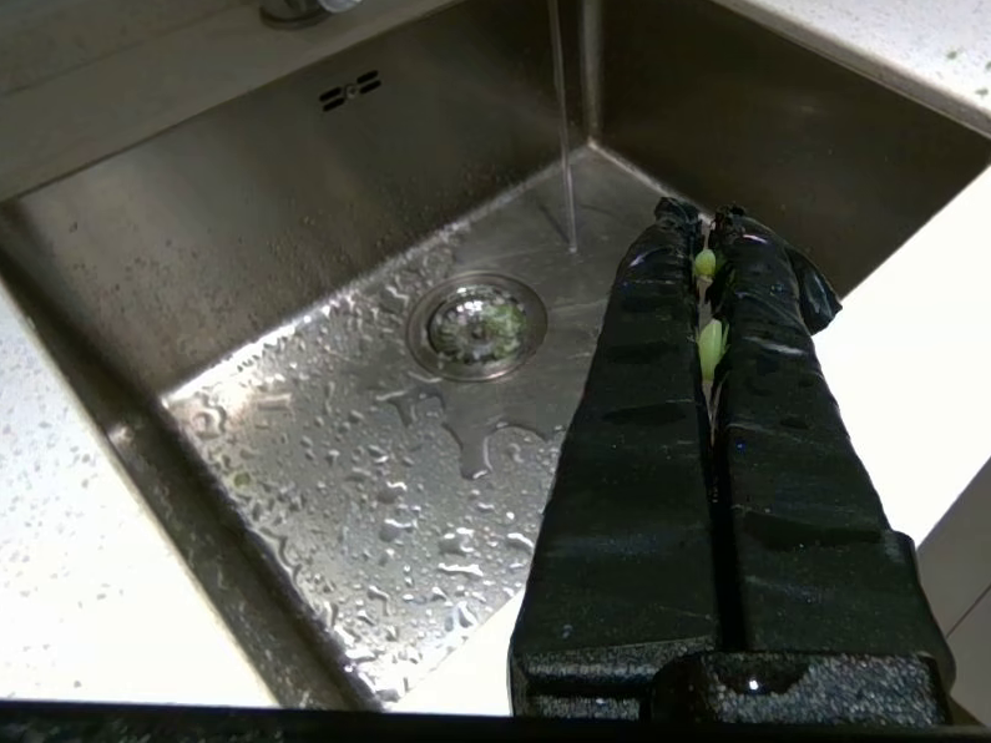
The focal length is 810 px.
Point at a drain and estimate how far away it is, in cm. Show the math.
Position in the image: (474, 329)
Edges: (406, 327), (545, 327)
Size in pixels = 545 - 406 = 139 px
True size ~ 11.3 cm
Distance from the camera = focal length * true size / size in pixels = 810 * 11.3 / 139 = 65.8 cm
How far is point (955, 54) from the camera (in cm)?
55.5
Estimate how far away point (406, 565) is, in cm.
53.4
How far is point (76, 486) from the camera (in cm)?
34.1
